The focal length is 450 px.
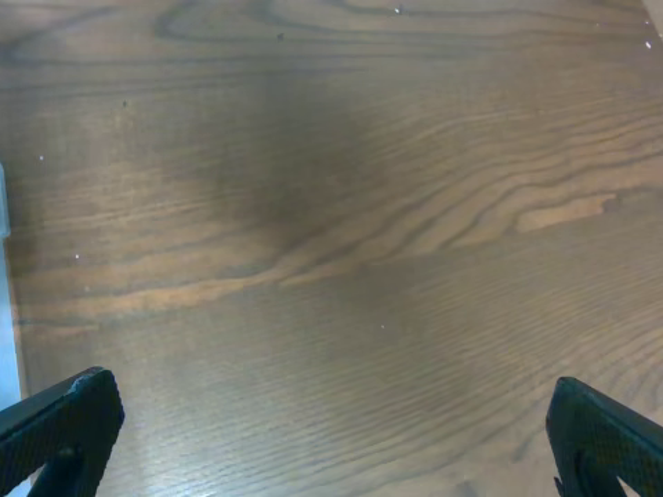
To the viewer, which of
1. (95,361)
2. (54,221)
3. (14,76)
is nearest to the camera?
(95,361)

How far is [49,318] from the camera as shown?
1.053 ft

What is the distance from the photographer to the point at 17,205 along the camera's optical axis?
33.9 cm

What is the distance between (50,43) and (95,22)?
4.3cm

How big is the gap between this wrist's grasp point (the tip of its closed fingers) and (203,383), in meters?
0.259

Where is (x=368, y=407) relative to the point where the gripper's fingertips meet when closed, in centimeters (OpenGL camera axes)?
(2.9, -8.8, -24.9)

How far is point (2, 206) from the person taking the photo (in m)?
0.334

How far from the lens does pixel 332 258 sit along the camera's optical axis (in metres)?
0.372

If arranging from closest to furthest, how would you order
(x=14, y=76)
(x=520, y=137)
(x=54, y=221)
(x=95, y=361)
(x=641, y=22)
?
(x=95, y=361)
(x=54, y=221)
(x=14, y=76)
(x=520, y=137)
(x=641, y=22)

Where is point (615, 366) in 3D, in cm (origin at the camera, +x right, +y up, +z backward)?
(24.8, -10.3, -39.1)

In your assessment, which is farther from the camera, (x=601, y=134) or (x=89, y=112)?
(x=601, y=134)

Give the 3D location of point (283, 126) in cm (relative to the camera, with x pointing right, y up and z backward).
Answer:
(-4.2, 10.9, -39.7)

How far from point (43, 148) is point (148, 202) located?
0.095 metres

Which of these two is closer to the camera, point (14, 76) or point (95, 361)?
point (95, 361)

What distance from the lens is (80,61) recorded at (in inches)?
14.98

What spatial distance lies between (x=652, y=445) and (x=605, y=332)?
39.0 centimetres

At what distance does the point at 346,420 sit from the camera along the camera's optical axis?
1.111 feet

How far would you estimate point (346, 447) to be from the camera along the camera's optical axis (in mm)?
333

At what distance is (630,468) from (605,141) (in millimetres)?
477

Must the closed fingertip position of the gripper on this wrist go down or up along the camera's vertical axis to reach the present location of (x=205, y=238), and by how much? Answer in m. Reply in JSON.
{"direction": "up", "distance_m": 0.043}

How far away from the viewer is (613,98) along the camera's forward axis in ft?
1.568

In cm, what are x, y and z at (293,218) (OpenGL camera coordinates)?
(-3.2, 2.5, -37.5)

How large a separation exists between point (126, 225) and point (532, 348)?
0.349m

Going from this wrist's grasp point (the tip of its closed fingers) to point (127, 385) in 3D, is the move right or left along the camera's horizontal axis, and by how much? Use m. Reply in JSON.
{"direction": "left", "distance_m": 0.145}

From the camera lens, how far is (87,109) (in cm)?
37.0

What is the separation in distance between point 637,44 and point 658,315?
1.025 feet
